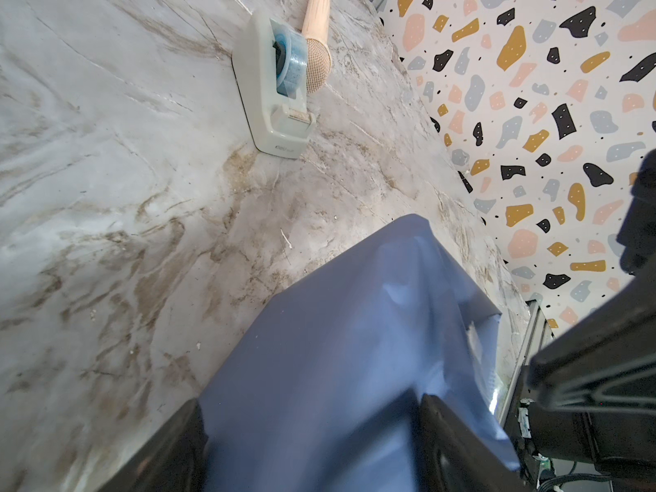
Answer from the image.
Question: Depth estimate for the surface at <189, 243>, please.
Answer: It's roughly 191 mm from the lens.

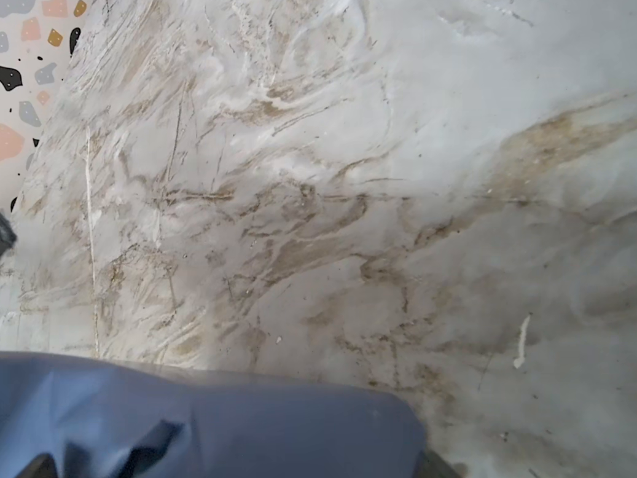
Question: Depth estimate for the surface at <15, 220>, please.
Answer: It's roughly 494 mm from the lens.

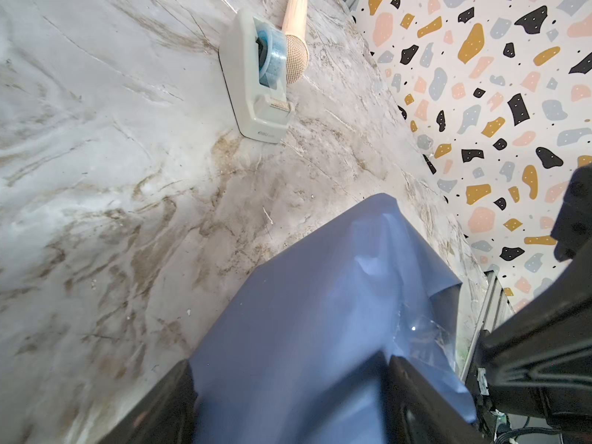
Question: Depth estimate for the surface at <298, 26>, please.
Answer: It's roughly 354 mm from the lens.

